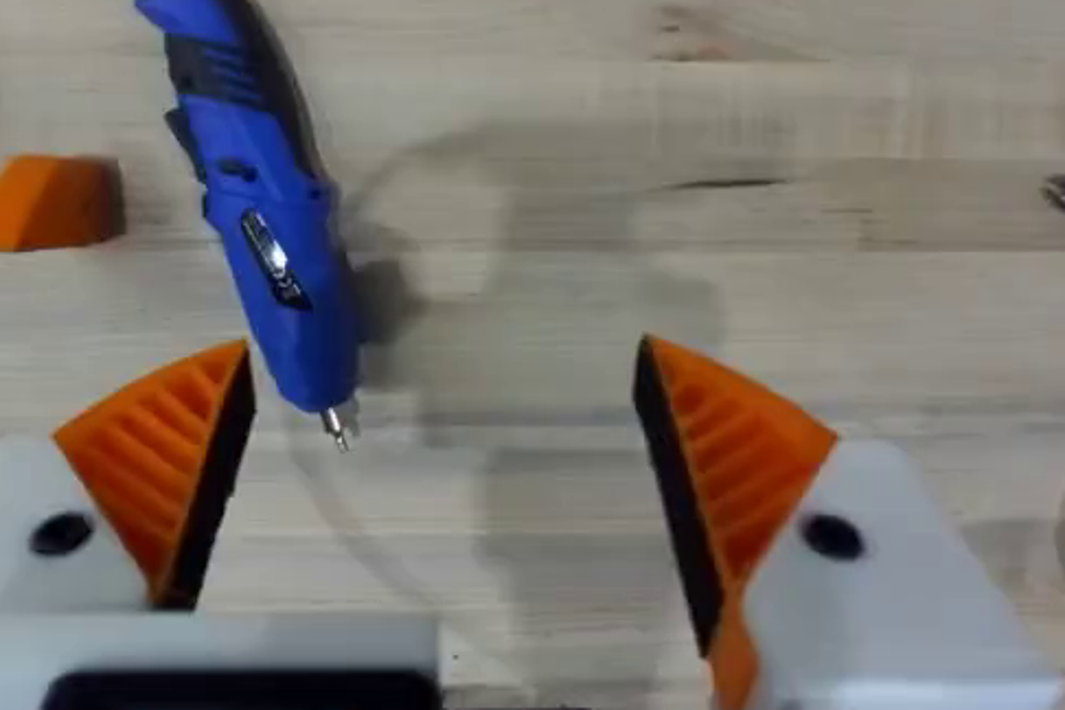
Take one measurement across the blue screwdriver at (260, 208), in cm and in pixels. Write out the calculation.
True size ~ 5.4 cm
Opposite edges: (213, 227), (327, 182)
Size in the image = sqrt((327 - 213)**2 + (227 - 182)**2) = 123 px
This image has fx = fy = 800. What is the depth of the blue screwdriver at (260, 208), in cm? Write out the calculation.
Depth = focal length * true size / size in the image = 800 * 5.4 / 123 = 35.1 cm
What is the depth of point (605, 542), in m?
0.415
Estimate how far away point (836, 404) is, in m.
0.409
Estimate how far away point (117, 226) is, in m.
0.387
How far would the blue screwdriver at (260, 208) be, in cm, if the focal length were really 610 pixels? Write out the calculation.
Depth = focal length * true size / size in the image = 610 * 5.4 / 123 = 26.8 cm
